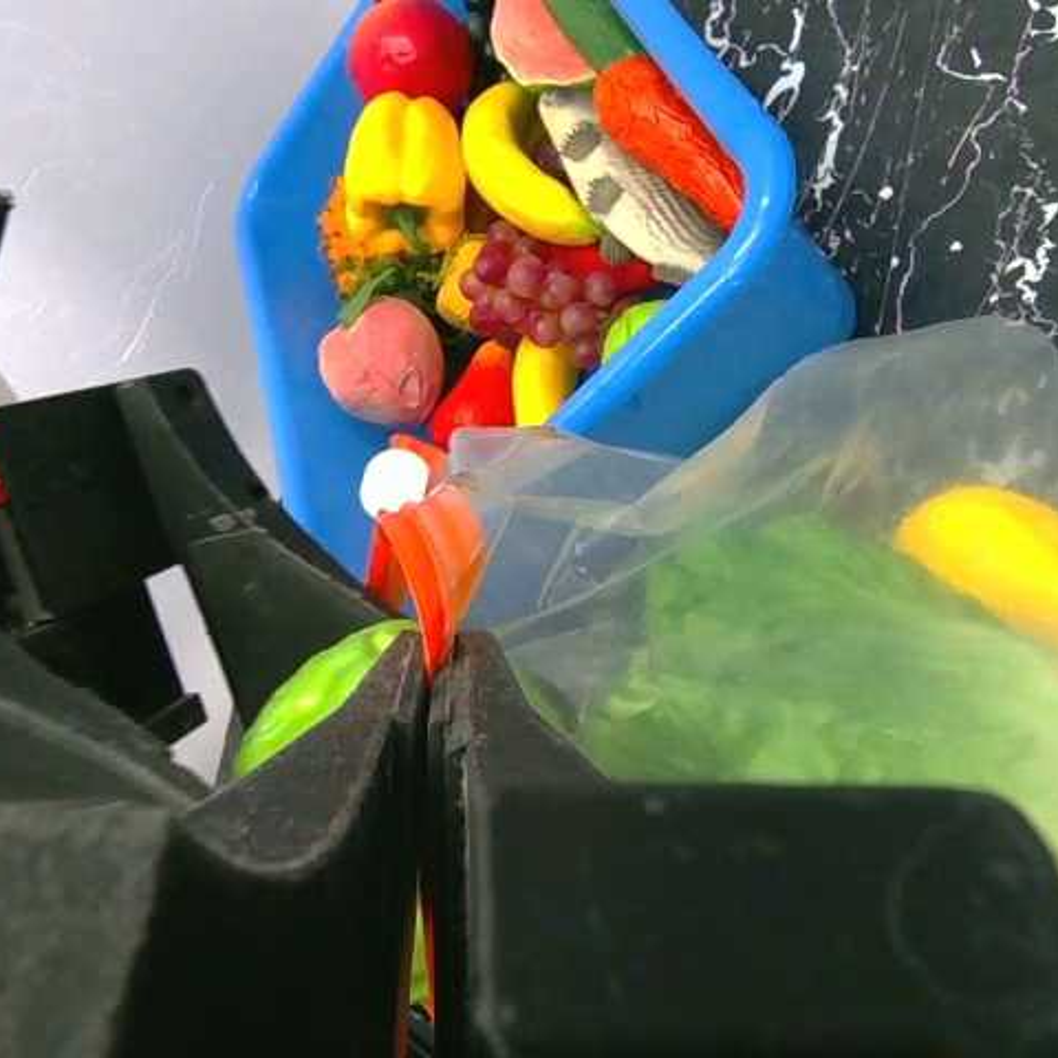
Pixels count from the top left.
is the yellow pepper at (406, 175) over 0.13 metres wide No.
